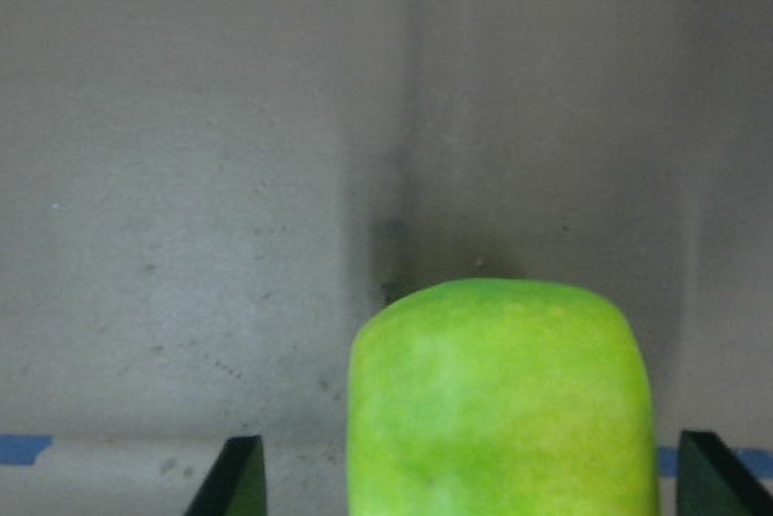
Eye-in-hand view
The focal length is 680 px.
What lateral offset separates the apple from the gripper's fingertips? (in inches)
0.2 inches to the right
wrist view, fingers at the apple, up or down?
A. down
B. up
B
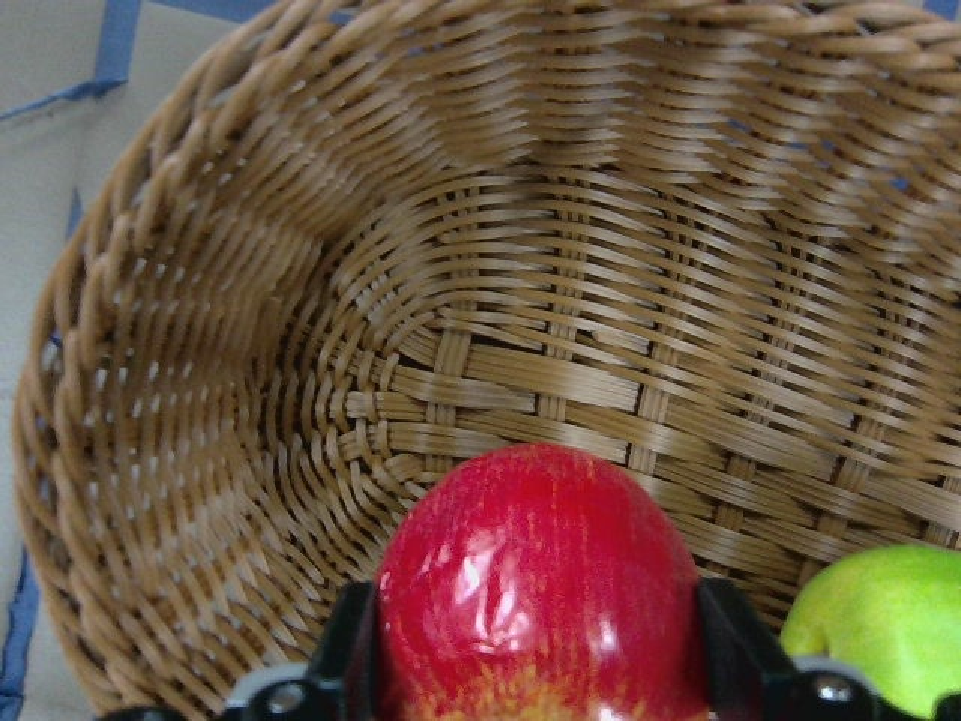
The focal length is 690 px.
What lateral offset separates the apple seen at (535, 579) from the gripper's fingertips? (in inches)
0.1 inches to the left
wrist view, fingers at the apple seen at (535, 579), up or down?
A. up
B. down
A
